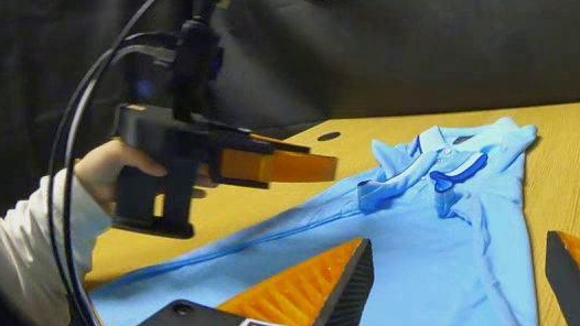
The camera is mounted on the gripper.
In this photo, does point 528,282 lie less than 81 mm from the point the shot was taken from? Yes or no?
No
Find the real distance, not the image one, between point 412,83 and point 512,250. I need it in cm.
55.4 cm
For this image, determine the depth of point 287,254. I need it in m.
0.365 m
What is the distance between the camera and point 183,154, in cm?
26.1 cm
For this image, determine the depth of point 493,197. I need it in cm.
29.0 cm
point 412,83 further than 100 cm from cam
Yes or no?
No
